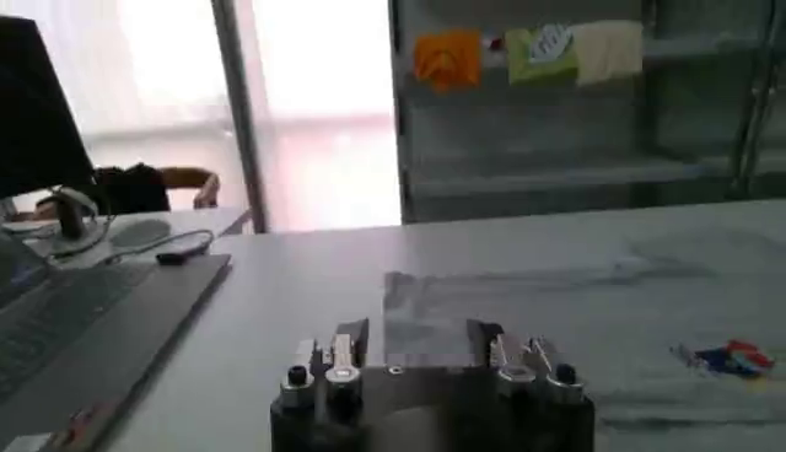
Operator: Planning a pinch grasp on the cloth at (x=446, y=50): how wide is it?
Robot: The cloth at (x=446, y=50) is roughly 18.2cm across.
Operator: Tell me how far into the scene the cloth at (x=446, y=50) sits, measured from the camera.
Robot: The cloth at (x=446, y=50) appears at a camera distance of 111.8cm.
